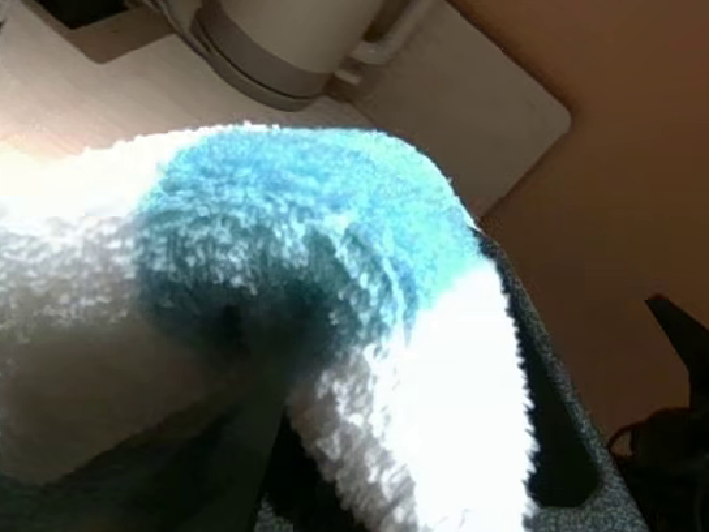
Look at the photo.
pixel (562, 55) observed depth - 33 in
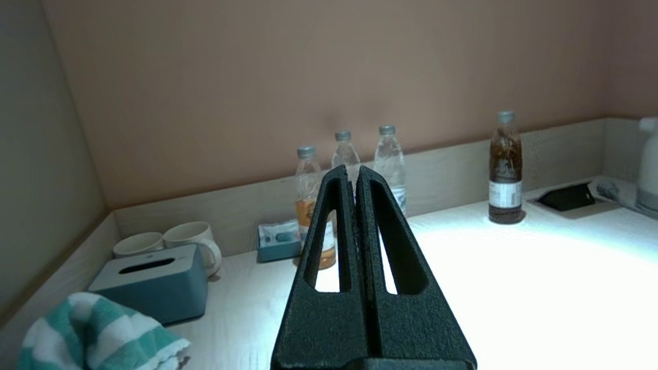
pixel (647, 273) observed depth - 23 in
